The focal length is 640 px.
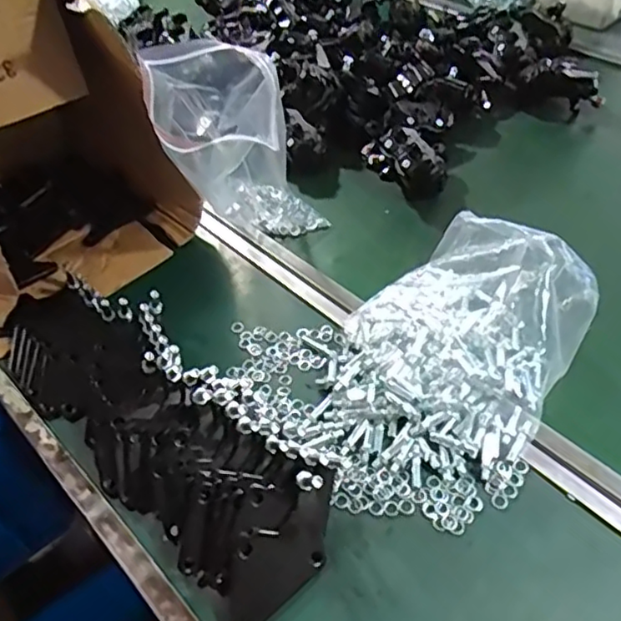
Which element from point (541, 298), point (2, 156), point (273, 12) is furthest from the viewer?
point (273, 12)

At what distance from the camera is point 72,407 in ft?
1.957

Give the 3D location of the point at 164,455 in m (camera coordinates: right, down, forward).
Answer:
(-0.117, 0.116, 0.508)

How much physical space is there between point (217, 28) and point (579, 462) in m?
0.920

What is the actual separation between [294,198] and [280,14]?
477 mm

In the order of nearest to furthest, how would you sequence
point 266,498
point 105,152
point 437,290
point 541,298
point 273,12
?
1. point 266,498
2. point 541,298
3. point 437,290
4. point 105,152
5. point 273,12

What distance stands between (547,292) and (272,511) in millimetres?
295

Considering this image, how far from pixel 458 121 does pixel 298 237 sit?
318mm

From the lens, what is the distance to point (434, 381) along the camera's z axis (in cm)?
56.0

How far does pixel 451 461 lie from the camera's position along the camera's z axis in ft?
1.709

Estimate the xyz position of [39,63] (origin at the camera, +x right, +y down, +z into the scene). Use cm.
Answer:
(-26.3, -24.1, 61.8)

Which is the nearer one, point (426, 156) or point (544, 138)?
point (426, 156)

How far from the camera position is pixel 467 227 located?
2.148 ft

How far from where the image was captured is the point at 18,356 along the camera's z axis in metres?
0.641

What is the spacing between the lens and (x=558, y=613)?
1.449ft

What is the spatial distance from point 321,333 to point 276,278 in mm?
104

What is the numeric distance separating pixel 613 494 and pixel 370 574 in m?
0.202

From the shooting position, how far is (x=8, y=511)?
2.346ft

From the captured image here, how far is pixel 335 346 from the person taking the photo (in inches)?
24.17

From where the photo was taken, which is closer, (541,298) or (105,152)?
(541,298)

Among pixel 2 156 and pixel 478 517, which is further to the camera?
pixel 2 156

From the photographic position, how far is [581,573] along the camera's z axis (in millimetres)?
456

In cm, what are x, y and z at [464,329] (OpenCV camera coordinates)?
(14.3, 1.7, 58.9)
